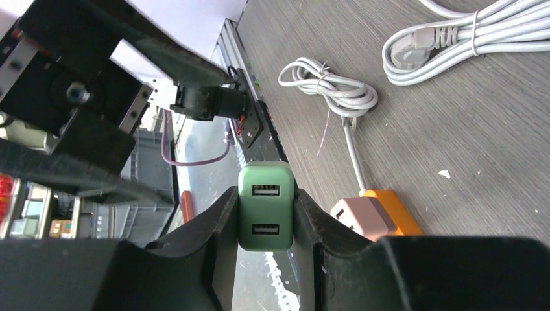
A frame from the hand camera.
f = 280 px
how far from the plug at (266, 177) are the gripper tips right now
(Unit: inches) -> 1.0
